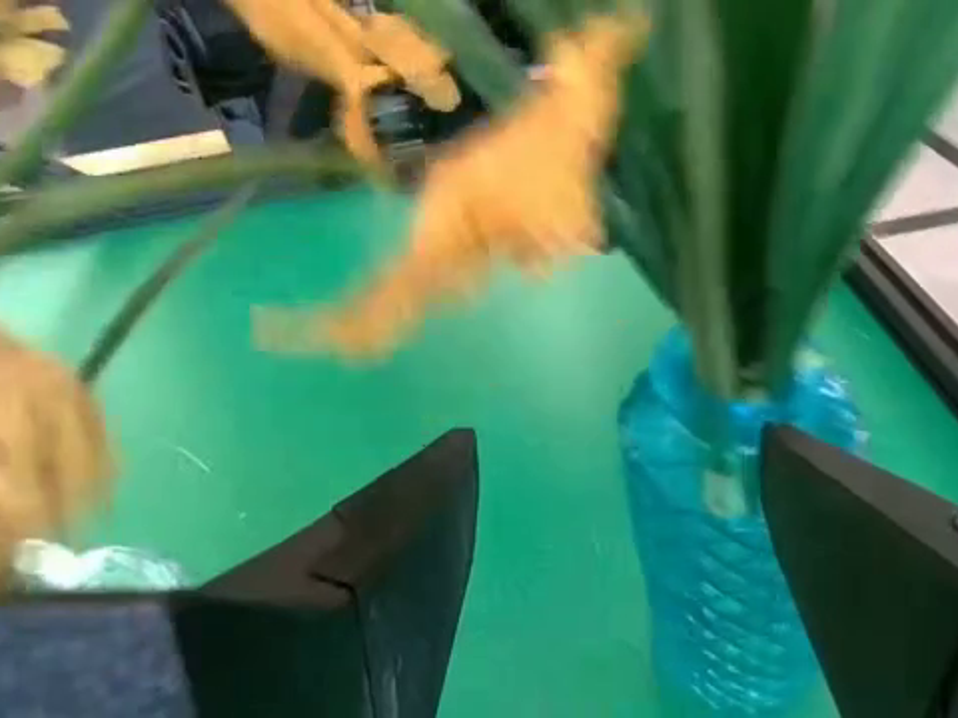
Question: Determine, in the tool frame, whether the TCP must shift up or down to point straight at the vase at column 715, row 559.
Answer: down

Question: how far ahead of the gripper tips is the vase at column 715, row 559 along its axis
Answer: approximately 22mm

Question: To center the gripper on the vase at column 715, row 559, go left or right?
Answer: right

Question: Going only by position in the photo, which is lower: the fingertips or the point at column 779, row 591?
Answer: the point at column 779, row 591

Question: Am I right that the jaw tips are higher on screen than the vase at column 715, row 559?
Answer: yes

